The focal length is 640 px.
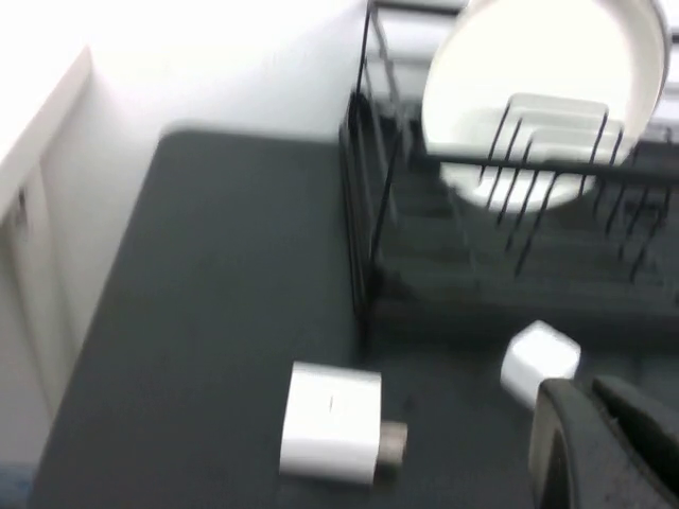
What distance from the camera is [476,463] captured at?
15.12 inches

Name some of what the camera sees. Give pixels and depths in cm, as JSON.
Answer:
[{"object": "white cube", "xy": [538, 362], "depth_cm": 42.2}, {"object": "white charger", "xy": [331, 421], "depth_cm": 36.2}]

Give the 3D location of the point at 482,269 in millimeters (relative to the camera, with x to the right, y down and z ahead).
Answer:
(116, 5, 509)

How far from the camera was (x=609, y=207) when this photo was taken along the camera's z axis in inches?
24.01

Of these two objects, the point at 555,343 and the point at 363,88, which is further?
the point at 363,88

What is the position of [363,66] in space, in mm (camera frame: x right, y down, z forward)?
(30, -218, 709)

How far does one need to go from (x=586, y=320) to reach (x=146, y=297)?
32.7 centimetres

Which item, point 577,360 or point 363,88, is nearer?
point 577,360

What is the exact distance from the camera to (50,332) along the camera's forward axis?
2.818 ft

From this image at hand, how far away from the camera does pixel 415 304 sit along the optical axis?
47.0cm

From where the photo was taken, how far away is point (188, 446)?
1.231 ft

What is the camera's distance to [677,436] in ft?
0.290

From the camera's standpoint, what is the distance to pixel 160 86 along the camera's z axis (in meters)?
0.733

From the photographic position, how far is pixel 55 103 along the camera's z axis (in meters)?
0.656

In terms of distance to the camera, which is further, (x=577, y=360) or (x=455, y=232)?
(x=455, y=232)

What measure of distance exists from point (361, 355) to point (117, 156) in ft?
1.575

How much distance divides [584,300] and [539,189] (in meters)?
0.127

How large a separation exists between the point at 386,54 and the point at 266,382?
28.8 cm
